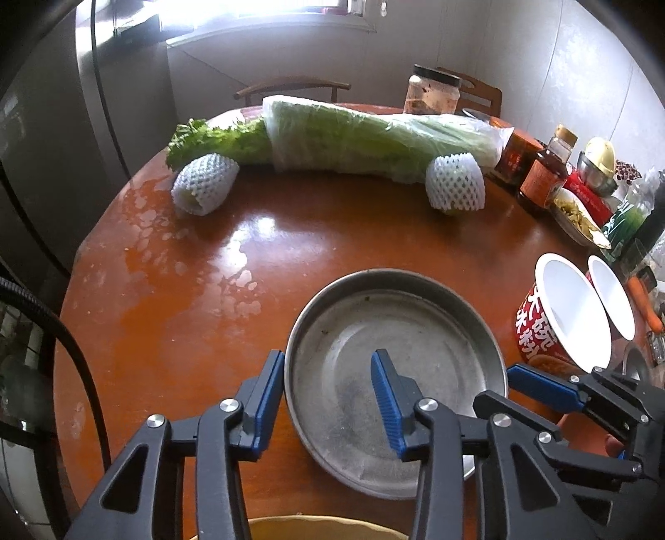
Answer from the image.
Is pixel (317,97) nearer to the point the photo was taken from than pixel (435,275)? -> No
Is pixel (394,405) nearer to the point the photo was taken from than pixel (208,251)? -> Yes
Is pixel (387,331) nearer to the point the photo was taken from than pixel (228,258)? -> Yes
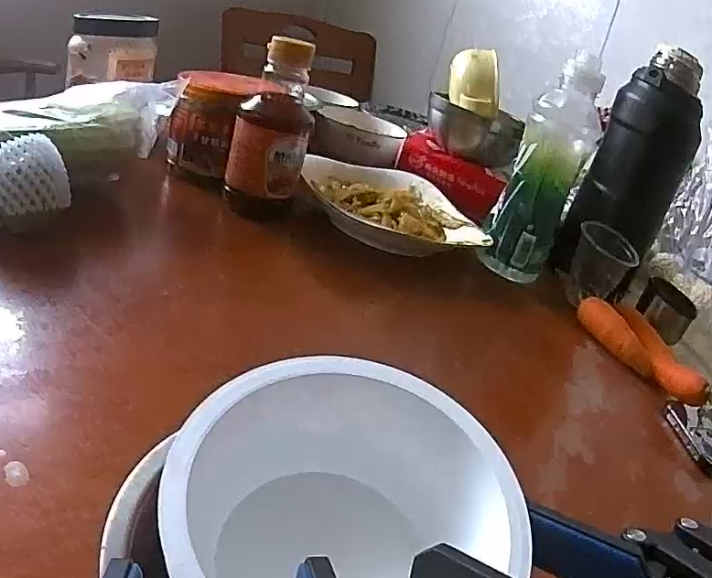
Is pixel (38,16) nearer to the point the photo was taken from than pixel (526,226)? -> No
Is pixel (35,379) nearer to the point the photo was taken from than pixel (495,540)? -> No
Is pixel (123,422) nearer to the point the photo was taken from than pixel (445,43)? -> Yes
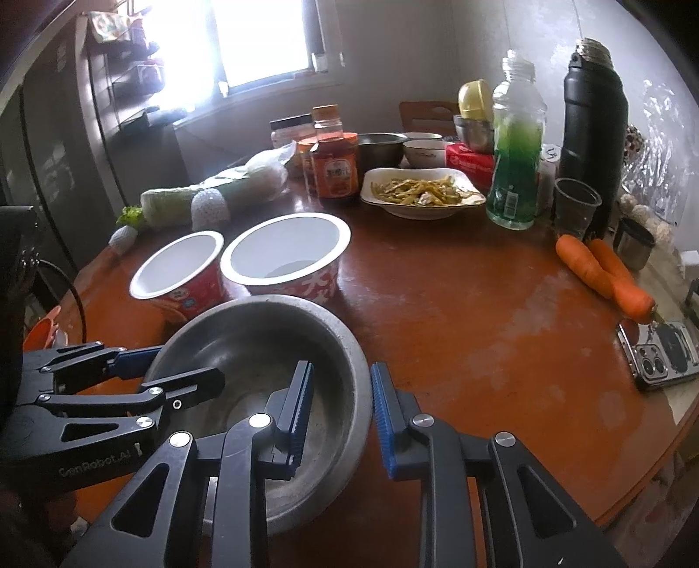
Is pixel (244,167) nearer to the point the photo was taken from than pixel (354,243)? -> No
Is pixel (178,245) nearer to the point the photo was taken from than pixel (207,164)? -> Yes
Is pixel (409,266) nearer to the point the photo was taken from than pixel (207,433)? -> No
